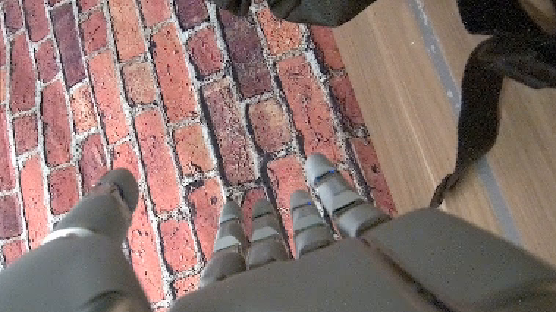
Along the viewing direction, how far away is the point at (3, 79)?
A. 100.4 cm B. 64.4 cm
B. 64.4 cm
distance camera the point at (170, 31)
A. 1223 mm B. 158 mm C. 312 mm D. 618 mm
D. 618 mm
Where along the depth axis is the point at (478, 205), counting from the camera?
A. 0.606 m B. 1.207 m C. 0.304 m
C. 0.304 m
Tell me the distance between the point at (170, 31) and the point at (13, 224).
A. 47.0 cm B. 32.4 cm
A. 47.0 cm
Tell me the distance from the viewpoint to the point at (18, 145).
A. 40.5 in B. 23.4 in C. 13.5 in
B. 23.4 in
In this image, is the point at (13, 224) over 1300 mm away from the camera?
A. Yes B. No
B. No
